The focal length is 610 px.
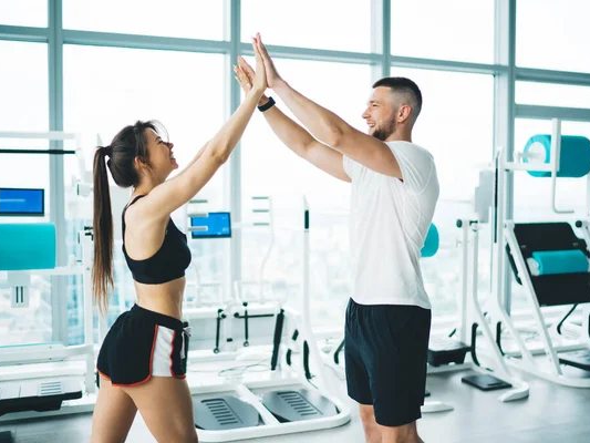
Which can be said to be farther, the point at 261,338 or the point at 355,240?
the point at 261,338

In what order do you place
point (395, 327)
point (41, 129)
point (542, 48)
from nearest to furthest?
point (395, 327)
point (41, 129)
point (542, 48)

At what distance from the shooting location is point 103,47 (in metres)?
5.15

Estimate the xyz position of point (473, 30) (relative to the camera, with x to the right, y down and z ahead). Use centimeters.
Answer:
(183, -196, 629)

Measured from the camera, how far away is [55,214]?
198 inches

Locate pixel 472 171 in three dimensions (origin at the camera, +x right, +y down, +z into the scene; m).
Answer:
(1.85, -0.53, 6.41)

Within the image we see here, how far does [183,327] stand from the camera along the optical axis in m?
2.05

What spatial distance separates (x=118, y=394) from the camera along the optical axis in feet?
6.35

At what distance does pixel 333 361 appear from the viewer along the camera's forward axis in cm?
467

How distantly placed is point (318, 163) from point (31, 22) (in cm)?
348

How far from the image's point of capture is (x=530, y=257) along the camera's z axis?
186 inches

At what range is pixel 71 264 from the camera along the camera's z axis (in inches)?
152

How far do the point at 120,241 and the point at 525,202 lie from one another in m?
4.23

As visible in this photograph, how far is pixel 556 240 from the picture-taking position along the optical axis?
16.1ft

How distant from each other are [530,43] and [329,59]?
7.70ft

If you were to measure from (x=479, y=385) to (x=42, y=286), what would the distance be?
11.6ft

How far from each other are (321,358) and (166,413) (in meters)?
2.52

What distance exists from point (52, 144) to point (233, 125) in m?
3.53

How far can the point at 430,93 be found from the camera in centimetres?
622

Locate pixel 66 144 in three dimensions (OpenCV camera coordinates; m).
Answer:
(-1.96, -0.66, 5.23)

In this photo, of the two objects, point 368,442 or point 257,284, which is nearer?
point 368,442

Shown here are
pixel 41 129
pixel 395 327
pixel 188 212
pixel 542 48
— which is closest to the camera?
pixel 395 327

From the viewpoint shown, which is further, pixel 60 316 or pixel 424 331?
pixel 60 316
